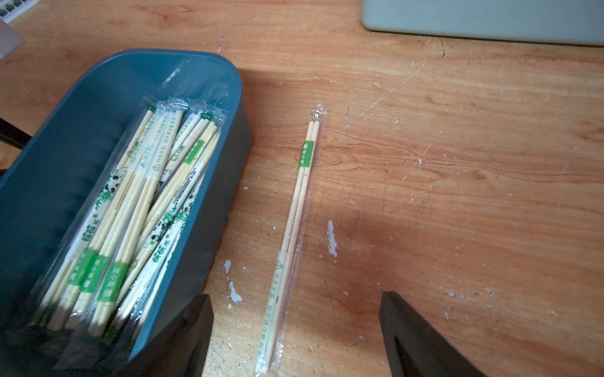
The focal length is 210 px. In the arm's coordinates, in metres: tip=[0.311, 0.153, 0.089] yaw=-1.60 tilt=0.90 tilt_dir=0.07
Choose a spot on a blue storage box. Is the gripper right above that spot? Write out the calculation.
Blue storage box: at (49, 181)
Spot straight below the gripper: (309, 298)
Gap right in the image ~ -0.220 m
Gap up in the image ~ 0.083 m
Image right, in the arm's axes = (cos(yaw), sin(yaw)) = (cos(-1.60), sin(-1.60)) = (-0.029, -1.000)
Image up, in the arm's axes = (-sin(yaw), cos(yaw)) = (1.000, -0.029)
Move = gap right * image right + gap up * image up = -0.220 * (-0.029, -1.000) + 0.083 * (1.000, -0.029) = (0.089, 0.218) m
Target = tip + move = (0.311, 0.153) + (0.089, 0.218) = (0.400, 0.371) m
Distance to move = sqrt(0.089**2 + 0.218**2) = 0.235 m
Lined up (within 0.02 m)? 0.235 >= 0.02, so no
